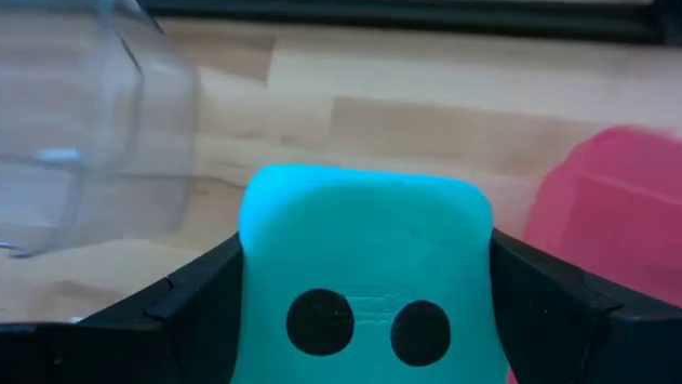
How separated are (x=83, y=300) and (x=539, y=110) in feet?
1.23

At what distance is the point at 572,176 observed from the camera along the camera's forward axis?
0.752 feet

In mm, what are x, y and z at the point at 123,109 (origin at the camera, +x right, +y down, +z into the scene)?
(-184, -70, 294)

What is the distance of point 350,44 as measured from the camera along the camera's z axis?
267 millimetres

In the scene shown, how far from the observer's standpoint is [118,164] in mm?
289

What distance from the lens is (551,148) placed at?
9.23 inches

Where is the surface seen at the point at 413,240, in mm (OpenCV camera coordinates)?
(19, 13, 95)

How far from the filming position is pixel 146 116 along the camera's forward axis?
0.29 metres

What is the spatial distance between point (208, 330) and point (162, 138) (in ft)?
0.83

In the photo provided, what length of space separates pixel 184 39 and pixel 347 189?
26.9 centimetres

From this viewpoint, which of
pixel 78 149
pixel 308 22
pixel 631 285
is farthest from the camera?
pixel 78 149

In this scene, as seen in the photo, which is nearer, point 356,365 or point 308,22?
point 356,365

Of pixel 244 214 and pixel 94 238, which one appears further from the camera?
pixel 94 238

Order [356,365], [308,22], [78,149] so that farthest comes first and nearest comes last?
1. [78,149]
2. [308,22]
3. [356,365]

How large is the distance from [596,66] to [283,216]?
0.25 metres

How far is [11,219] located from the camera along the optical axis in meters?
0.30

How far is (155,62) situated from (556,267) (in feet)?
1.06

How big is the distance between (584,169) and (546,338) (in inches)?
7.83

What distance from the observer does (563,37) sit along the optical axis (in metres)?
0.24

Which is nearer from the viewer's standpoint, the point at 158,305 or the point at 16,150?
the point at 158,305

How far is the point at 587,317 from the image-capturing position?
0.205ft

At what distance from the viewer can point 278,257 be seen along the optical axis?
0.301 feet

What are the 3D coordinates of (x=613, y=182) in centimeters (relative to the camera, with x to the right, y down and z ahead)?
(17.5, -0.6, 22.4)
